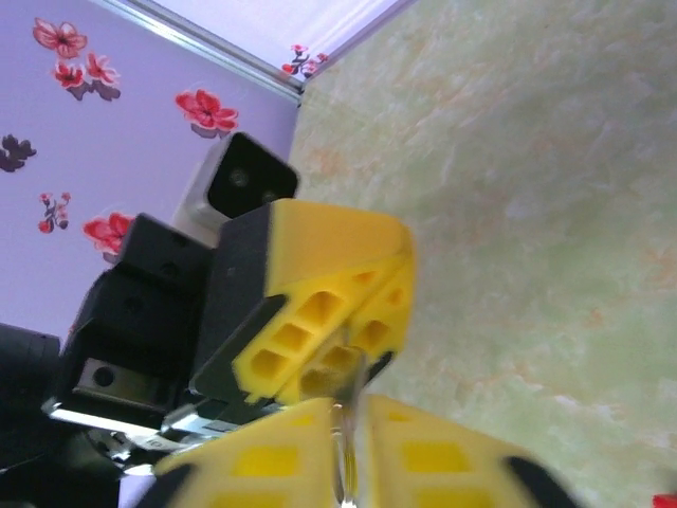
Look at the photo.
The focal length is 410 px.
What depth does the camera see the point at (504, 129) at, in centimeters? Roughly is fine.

37 centimeters

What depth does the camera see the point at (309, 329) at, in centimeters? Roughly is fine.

11 centimeters

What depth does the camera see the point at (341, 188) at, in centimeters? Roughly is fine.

57 centimeters

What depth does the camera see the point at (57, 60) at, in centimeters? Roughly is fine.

64 centimeters

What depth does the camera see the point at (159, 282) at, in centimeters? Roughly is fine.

14 centimeters

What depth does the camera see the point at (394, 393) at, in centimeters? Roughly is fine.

40 centimeters

